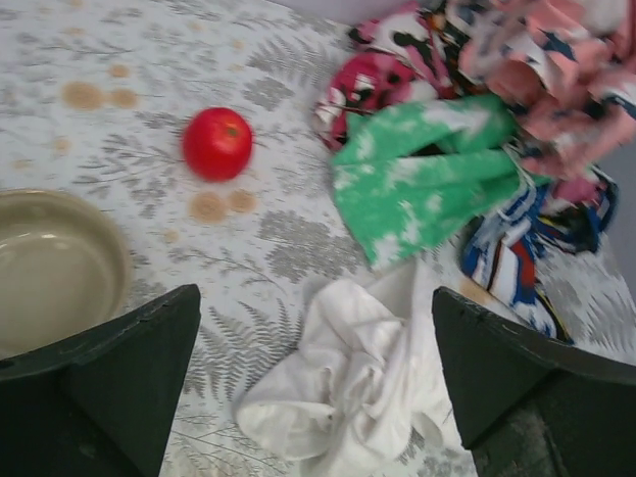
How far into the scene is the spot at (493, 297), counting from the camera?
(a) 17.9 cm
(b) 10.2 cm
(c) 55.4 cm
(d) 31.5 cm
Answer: c
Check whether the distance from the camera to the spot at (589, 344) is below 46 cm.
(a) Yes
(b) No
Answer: b
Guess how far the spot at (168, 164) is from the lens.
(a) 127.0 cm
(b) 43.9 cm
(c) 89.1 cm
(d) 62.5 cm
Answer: b
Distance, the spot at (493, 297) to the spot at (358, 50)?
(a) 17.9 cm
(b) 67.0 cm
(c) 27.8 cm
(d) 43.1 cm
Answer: d
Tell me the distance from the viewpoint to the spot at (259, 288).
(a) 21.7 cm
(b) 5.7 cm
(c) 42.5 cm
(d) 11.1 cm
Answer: c
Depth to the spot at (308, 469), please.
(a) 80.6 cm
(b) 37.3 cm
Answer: b
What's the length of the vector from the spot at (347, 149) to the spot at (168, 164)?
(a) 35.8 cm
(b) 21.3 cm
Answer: b
